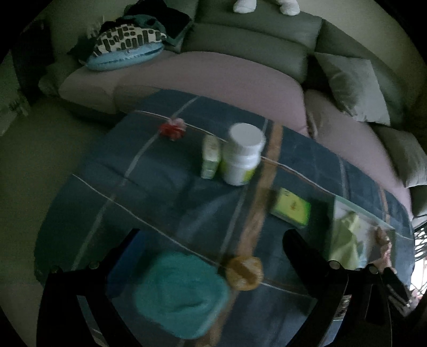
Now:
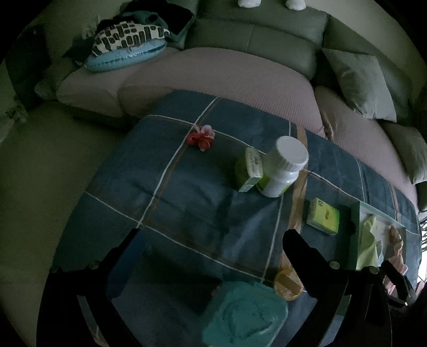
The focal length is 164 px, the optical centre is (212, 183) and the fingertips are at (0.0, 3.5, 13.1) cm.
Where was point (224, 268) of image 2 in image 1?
[178, 247]
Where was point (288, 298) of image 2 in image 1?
[242, 287]
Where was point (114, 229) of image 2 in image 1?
[88, 203]
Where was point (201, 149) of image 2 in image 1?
[172, 139]
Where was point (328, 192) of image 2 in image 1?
[300, 185]
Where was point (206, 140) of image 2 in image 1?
[177, 132]
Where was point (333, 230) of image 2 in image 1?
[300, 222]
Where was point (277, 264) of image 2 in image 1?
[233, 251]
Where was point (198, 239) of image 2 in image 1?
[158, 218]
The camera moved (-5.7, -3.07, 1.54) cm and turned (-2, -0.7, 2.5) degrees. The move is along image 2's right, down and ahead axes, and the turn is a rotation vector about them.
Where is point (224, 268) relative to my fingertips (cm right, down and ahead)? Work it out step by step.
Match in image 1: (178, 247)
Lens distortion: too large to triangulate
Depth ≈ 19.9 cm
Right of the camera ≈ 1.6 cm
Down from the camera ≈ 11.5 cm
From the fingertips = (right, down, depth) - fingertips = (1.6, 11.5, 19.9) - (0.0, 3.5, 13.1) = (1.6, 8.0, 6.8) cm
Between the fingers? no
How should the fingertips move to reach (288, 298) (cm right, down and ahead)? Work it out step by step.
Match in image 1: (242, 287)
Lens distortion: too large to triangulate
Depth ≈ 16.5 cm
Right of the camera ≈ 10.3 cm
Down from the camera ≈ 15.6 cm
From the fingertips = (right, down, depth) - fingertips = (10.3, 15.6, 16.5) - (0.0, 3.5, 13.1) = (10.3, 12.1, 3.4) cm
Between the fingers? no
